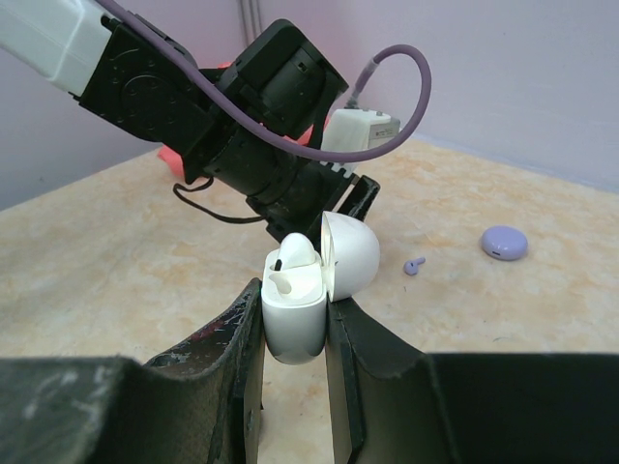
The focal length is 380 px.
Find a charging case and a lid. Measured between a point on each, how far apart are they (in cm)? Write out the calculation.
Charging case: at (310, 277), depth ≈ 12.3 cm
Lid: at (349, 244), depth ≈ 11.3 cm
Difference in the image plane ≈ 1.6 cm
Depth difference = 12.3 - 11.3 = 1.0 cm
Total distance = √(difference in the image plane² + depth difference²) = √(1.6² + 1.0²) = 1.9 cm
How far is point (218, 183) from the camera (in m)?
0.62
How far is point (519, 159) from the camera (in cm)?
60.4
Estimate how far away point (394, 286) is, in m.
0.41
